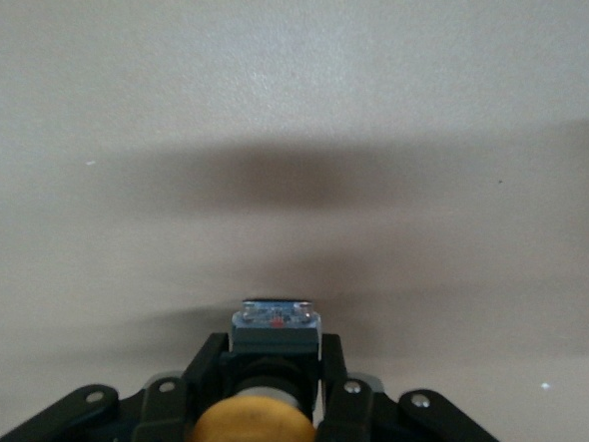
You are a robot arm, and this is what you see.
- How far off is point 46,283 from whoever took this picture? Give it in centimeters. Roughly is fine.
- 18 centimetres
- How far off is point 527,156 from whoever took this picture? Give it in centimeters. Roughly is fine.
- 16 centimetres
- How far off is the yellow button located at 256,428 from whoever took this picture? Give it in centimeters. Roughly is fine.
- 10 centimetres
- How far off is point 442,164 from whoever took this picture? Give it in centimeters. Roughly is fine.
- 17 centimetres
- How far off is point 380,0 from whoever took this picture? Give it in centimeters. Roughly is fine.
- 15 centimetres
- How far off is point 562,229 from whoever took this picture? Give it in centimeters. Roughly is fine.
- 17 centimetres
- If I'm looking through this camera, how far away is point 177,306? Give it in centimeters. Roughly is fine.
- 19 centimetres
